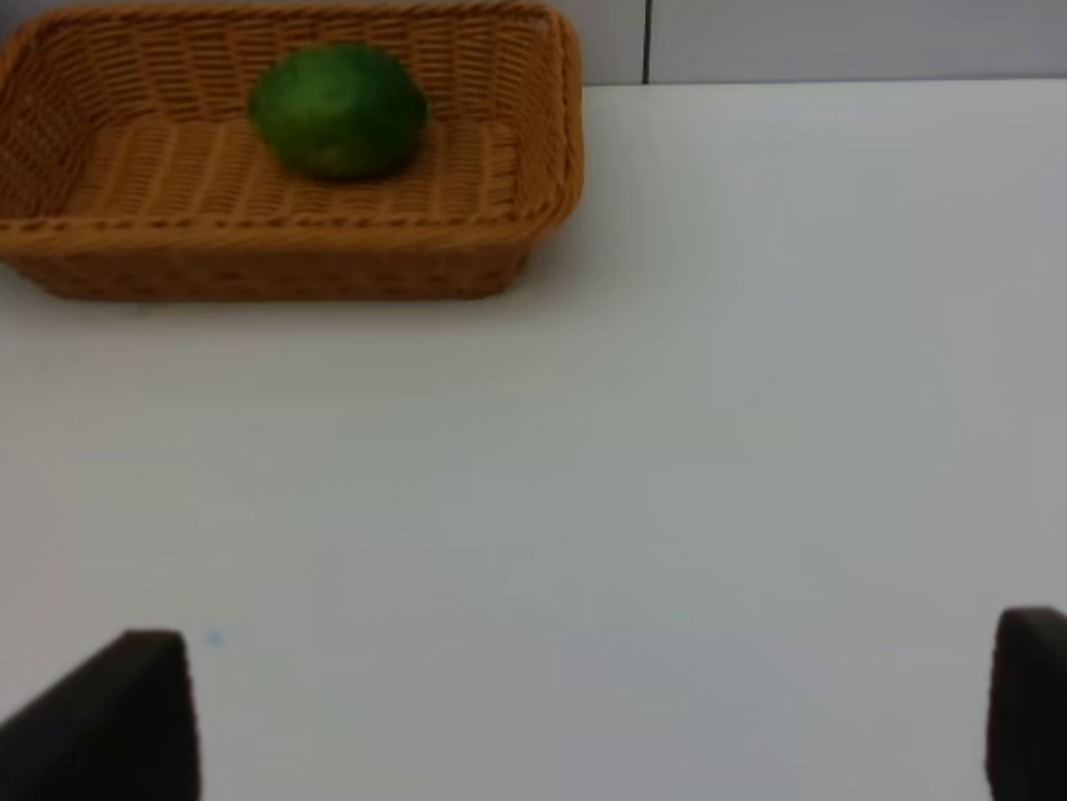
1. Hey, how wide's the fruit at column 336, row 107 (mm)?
Roughly 92 millimeters.
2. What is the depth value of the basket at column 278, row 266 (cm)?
Roughly 52.4 centimeters.
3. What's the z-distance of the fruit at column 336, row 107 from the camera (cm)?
Roughly 57.8 centimeters.
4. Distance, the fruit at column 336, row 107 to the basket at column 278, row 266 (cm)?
Roughly 10.2 centimeters.
